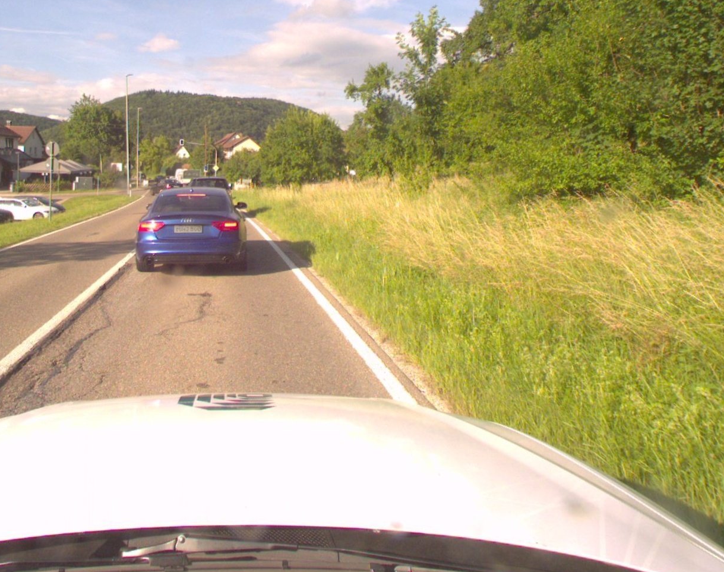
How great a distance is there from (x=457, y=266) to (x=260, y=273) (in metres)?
2.90

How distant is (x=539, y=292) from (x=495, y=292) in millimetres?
665

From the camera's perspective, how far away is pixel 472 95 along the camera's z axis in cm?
3476

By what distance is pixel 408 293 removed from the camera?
7.11 m

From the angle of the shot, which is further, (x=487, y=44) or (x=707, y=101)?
(x=487, y=44)

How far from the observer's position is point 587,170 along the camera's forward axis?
11.6 m

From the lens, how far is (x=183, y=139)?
70886mm

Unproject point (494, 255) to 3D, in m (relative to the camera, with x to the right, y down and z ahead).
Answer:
(1.48, -0.40, 7.53)

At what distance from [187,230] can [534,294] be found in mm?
4693

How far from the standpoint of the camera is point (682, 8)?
883cm

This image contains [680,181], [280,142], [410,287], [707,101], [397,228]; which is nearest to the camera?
[410,287]

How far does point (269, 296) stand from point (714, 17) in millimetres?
7529

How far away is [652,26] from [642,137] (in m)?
1.83

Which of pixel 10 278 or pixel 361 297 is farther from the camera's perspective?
pixel 10 278

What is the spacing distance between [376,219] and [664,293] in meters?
8.09

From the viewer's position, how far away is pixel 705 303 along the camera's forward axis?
17.2ft

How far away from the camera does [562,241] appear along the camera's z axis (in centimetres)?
713

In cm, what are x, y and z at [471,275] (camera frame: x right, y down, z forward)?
(131, -18, 813)

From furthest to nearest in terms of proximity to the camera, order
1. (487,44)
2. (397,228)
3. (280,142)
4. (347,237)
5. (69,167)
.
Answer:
(69,167) → (487,44) → (280,142) → (347,237) → (397,228)

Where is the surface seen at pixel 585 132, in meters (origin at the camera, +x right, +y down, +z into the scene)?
(4.00, -2.88, 11.73)

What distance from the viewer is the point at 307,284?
27.4 ft

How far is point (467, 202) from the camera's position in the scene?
13.7 m

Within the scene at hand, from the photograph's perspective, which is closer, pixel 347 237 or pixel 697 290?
pixel 697 290
